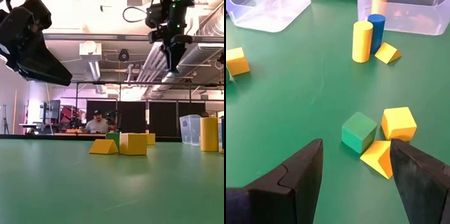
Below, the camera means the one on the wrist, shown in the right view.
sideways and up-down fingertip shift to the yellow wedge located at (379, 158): Right: 31mm, then down: 61mm
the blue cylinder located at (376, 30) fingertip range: 274mm
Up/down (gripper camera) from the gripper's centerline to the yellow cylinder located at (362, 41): Up
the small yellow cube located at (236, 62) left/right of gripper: Left
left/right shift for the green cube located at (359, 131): Right: 10mm
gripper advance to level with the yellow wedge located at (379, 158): 87mm
